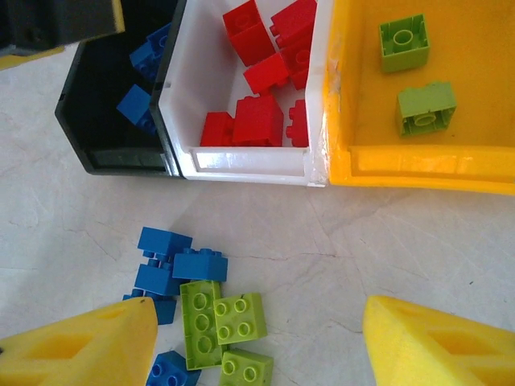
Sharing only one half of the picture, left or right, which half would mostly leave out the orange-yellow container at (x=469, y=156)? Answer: Left.
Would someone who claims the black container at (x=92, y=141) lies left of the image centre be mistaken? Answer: No.
